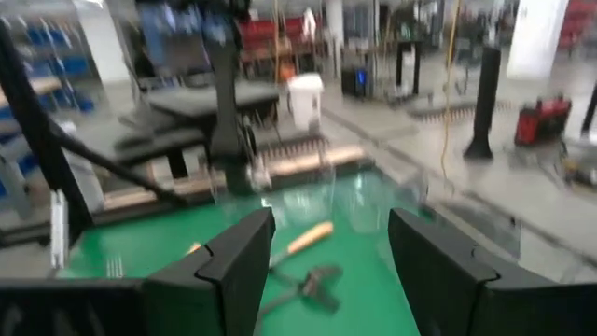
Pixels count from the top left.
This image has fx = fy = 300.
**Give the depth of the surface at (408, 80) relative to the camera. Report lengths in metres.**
4.705 metres.

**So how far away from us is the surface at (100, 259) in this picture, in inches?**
22.6 inches.

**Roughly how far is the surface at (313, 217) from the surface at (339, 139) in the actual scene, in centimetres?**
291.1 centimetres.

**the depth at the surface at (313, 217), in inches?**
26.0 inches.

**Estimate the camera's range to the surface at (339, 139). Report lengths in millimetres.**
3506 millimetres.

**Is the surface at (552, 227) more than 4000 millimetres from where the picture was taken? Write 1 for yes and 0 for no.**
0

